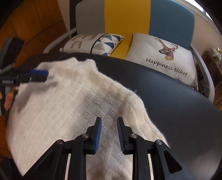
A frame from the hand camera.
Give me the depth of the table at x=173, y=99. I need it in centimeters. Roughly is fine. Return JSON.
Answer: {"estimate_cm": 17}
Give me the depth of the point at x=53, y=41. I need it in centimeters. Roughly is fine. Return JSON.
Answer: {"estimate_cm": 57}
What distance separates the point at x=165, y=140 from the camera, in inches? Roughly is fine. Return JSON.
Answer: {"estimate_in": 5}
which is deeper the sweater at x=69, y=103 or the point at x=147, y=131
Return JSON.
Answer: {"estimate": "sweater at x=69, y=103"}
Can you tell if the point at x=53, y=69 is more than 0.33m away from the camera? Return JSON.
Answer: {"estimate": false}
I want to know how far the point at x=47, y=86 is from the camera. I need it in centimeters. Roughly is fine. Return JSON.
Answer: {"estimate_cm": 21}
